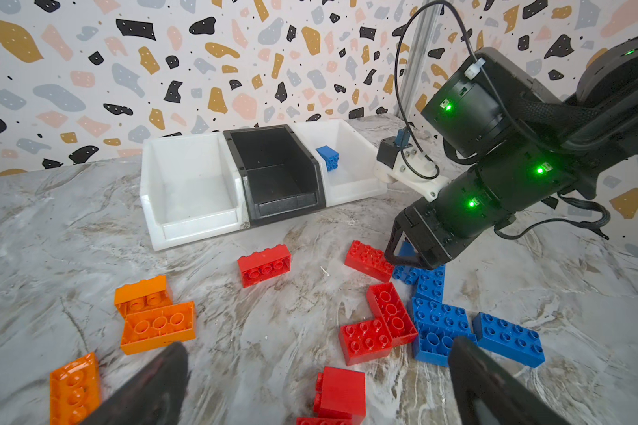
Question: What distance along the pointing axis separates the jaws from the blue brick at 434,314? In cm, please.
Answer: 15.9

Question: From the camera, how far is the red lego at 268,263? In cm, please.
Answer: 33.5

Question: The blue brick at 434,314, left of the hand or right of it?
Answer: right

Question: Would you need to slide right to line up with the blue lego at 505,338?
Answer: yes

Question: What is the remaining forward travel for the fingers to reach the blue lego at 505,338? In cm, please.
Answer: 13.7

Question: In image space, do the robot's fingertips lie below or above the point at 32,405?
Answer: above

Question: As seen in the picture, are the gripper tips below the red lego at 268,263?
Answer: yes

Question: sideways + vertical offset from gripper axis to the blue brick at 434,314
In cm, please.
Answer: right 13.8 and down 15.4

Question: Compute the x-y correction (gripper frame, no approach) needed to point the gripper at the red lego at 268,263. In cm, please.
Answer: left 5.9 and down 12.3

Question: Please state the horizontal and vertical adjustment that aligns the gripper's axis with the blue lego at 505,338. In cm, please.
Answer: right 21.1 and down 16.6

